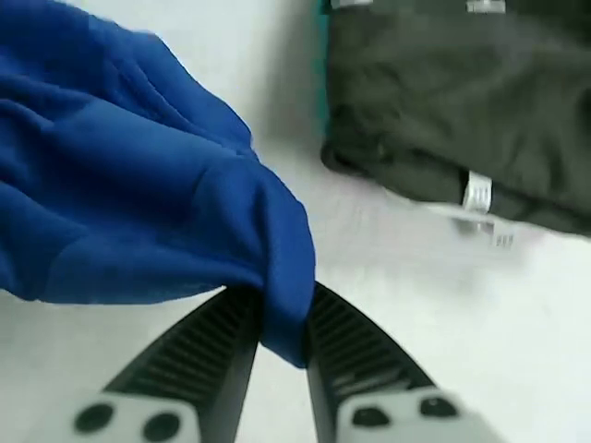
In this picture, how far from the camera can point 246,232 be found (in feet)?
0.409

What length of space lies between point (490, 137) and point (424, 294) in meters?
0.107

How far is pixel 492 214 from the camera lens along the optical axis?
7.71 inches

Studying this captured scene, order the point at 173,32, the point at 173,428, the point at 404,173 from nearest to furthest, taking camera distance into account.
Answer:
the point at 173,428 < the point at 404,173 < the point at 173,32

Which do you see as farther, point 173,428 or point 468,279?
point 468,279

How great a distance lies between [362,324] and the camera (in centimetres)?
10.9

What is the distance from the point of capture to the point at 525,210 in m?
0.195

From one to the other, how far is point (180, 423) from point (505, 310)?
0.236m

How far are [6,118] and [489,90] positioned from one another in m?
0.183

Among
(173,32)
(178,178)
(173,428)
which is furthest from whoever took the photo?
(173,32)

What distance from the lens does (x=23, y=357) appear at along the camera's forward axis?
0.213 m

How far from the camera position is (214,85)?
247 millimetres

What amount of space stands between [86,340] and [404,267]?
18.0 cm

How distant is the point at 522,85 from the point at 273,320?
0.488 feet

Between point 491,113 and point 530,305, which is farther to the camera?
point 530,305

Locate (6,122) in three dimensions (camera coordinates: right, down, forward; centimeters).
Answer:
(-10.0, -3.3, 13.9)

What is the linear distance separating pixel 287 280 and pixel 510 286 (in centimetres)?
19.3

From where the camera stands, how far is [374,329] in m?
0.106

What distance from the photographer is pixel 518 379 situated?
9.91 inches

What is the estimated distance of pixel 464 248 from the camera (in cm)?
25.8

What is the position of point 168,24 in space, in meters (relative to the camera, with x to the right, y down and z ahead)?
(-0.081, -0.117, 0.248)

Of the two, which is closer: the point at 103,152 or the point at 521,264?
the point at 103,152

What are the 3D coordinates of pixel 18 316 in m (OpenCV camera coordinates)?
(-0.148, 0.049, 0.215)
